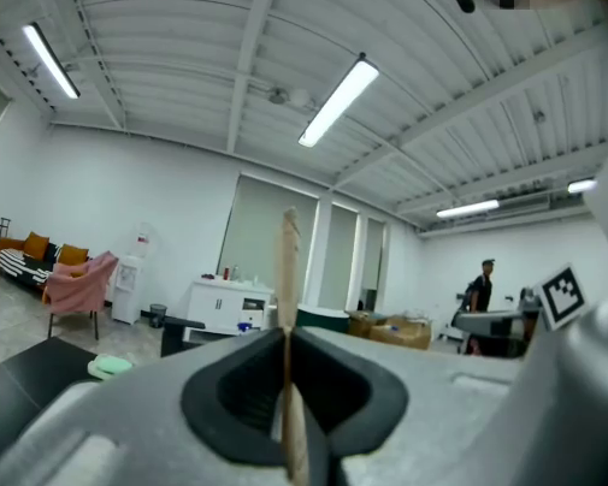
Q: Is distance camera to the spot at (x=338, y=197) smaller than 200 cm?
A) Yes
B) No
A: B
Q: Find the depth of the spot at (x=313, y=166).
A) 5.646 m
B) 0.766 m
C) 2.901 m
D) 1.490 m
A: C
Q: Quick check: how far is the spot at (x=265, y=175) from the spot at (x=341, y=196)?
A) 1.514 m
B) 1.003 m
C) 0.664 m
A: A
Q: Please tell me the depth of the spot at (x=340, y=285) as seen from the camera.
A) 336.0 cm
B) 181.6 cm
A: A
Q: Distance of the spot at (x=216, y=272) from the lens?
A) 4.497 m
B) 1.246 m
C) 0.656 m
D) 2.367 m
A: D
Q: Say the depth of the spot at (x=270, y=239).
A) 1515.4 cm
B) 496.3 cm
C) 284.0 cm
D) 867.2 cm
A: C
